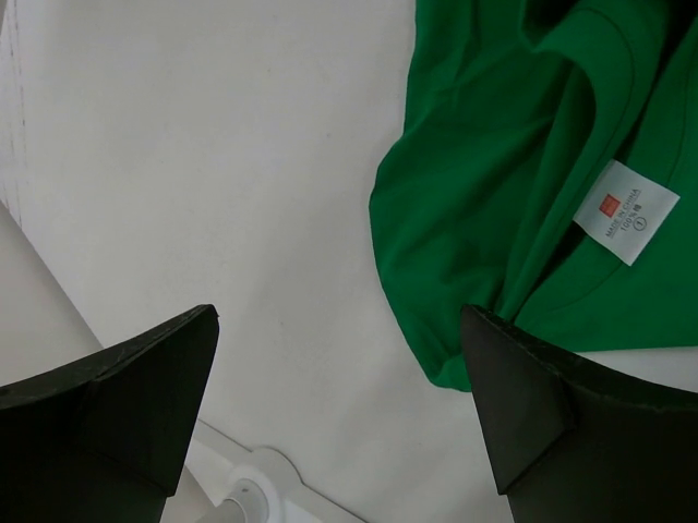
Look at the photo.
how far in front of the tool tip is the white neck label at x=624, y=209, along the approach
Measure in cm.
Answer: 3.9 centimeters
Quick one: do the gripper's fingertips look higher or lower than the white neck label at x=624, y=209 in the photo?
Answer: lower
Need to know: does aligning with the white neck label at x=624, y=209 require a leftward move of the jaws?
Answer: no
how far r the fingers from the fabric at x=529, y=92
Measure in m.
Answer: 0.152 meters
